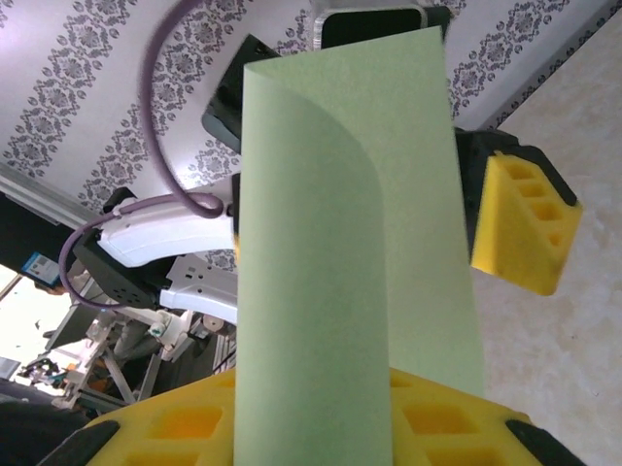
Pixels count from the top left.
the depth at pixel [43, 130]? 66.1cm
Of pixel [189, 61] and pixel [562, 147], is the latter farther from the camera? no
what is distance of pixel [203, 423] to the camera 7.1cm
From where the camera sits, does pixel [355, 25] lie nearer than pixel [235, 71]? yes
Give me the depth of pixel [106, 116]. 65.1cm
